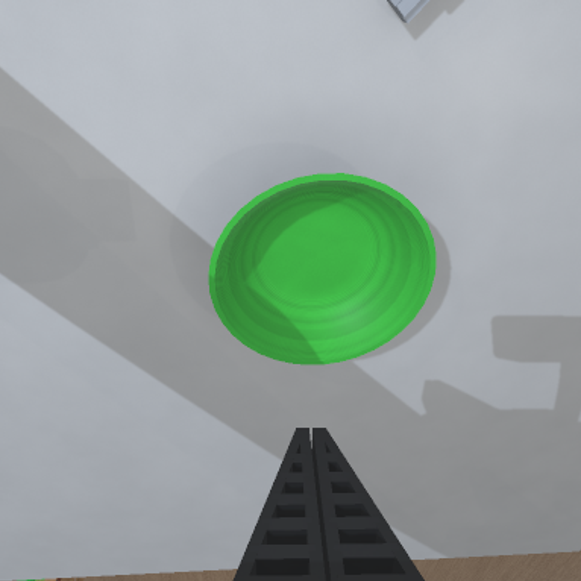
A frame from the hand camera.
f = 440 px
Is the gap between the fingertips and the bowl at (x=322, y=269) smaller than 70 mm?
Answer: No.
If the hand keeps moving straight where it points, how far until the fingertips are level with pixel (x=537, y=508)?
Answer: 159 mm.
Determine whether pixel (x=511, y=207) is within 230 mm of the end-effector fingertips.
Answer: Yes.
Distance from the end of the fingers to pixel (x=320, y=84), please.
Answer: 150 mm.
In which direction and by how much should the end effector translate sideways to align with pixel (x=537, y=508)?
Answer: Right by 238 mm.
